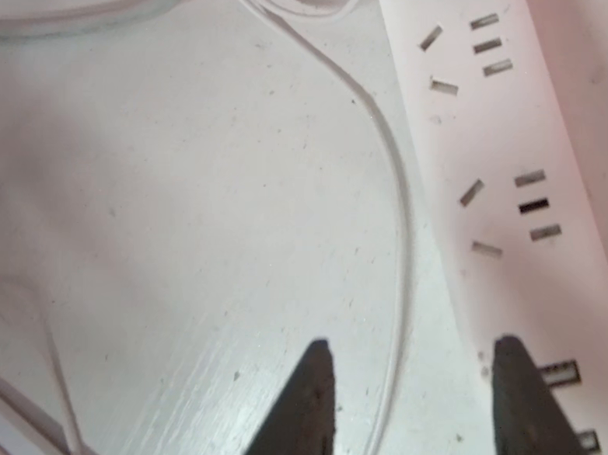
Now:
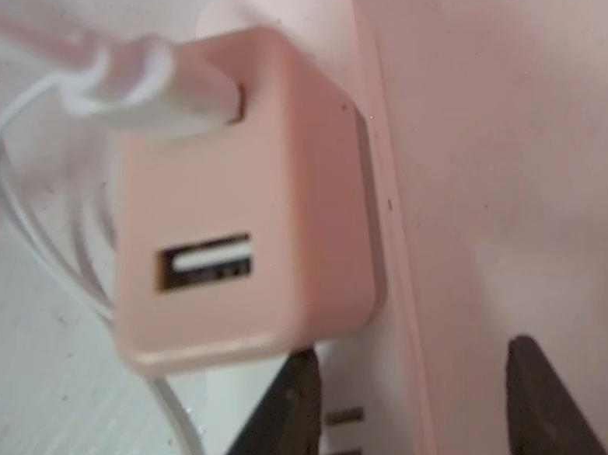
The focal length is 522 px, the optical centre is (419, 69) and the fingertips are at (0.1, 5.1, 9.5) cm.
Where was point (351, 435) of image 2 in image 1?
[497, 24]
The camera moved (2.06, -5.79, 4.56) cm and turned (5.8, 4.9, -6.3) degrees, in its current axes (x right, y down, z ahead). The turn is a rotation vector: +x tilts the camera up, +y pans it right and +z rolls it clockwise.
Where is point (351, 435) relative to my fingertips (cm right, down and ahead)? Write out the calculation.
Match in image 1: (497, 24)
Lens distortion: small
With the camera's turn undone = (497, 24) rotated by (-5.8, -4.9, 6.3) degrees = (453, 83)
Disparity in y = 83 - 435 = -352 px
Pixels from centre = 83 - 69 = 14 px
Depth = (focal length * move down - pixels from centre * move ahead) / disparity = (522 * (-5.79) - 14 * 4.56) / (-352) = (-3022.38 - 63.84) / (-352) = -3086.22 / (-352) = 8.8 cm
Right of the camera: about -1.1 cm
Down from the camera: about 5.7 cm
Offset = (right, down, depth) - fingertips = (-1.1, 5.7, 8.8) - (0.1, 5.1, 9.5) = (-1.2, 0.6, -0.7) cm
Between the fingers? yes
